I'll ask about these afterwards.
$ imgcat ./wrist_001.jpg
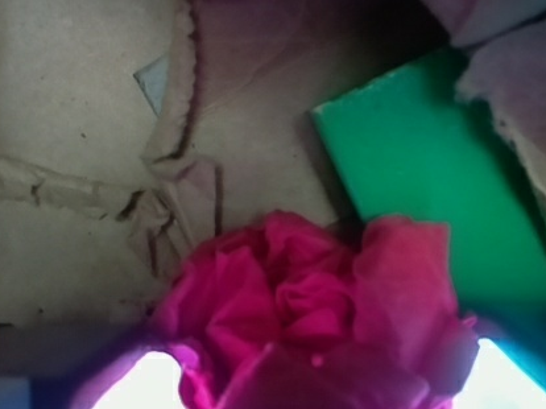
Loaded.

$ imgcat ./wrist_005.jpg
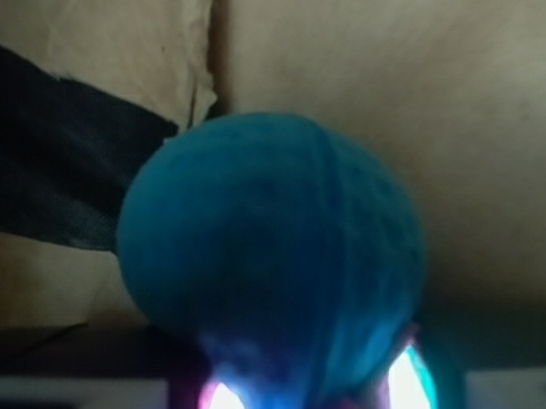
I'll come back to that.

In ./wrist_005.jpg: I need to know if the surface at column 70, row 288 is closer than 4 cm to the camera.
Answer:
Nope
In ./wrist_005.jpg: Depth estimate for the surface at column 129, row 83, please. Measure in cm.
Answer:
About 6.5 cm
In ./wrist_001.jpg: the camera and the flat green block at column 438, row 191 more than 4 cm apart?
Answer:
Yep
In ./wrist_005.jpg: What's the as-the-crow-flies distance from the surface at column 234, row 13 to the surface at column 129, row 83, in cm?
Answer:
About 1.9 cm
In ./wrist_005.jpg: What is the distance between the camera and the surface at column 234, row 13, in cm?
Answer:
About 6.0 cm
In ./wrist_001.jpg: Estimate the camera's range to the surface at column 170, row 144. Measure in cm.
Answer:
About 7.4 cm
